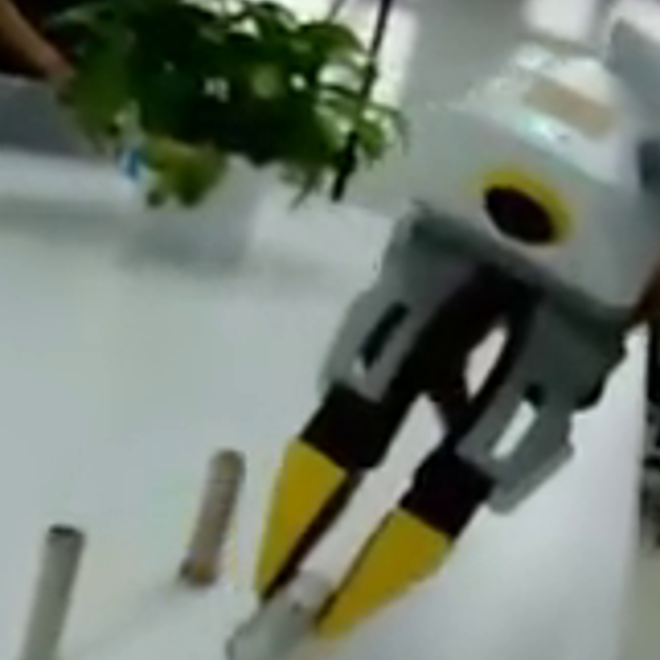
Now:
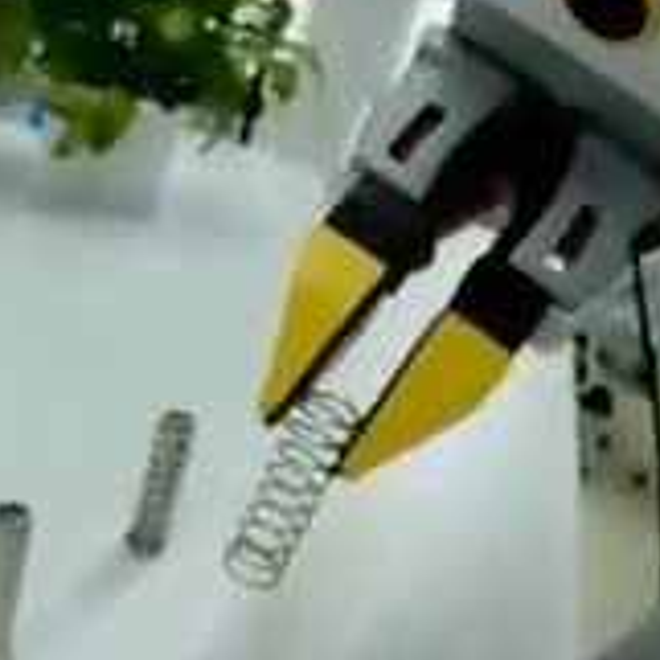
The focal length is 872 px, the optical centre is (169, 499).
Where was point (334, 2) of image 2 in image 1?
[430, 57]
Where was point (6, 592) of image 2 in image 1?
[56, 608]
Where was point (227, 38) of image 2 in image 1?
[315, 98]
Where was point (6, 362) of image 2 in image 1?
[83, 403]
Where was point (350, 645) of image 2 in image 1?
out of view
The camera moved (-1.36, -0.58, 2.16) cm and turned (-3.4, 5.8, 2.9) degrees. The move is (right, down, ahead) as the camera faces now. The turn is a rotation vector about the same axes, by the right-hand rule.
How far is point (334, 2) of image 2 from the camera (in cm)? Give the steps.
Same point in image 1: (430, 57)
Lens distortion: too large to triangulate
Depth by eye ≈ 432.3 cm
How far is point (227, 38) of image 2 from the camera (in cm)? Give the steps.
Same point in image 1: (315, 98)
Lens distortion: too large to triangulate
Depth by eye ≈ 79.9 cm
